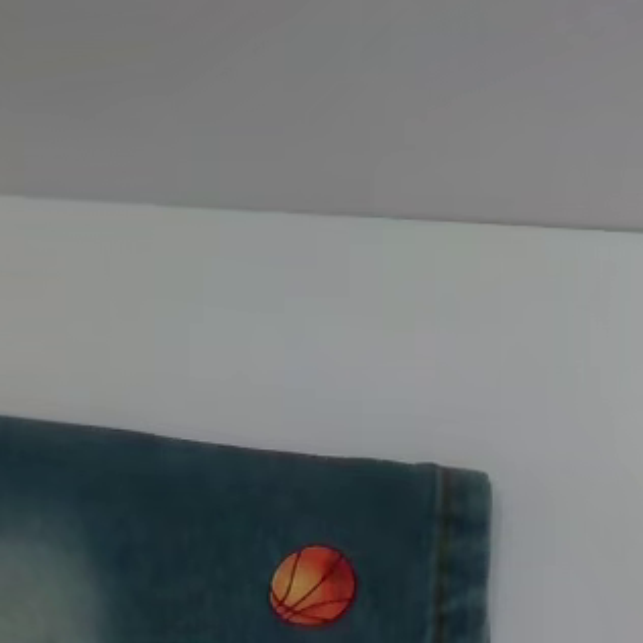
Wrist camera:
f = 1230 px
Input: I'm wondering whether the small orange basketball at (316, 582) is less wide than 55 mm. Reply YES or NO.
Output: YES.
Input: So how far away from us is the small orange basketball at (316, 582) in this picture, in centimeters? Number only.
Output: 38.2
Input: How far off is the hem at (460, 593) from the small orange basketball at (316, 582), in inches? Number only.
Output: 1.8
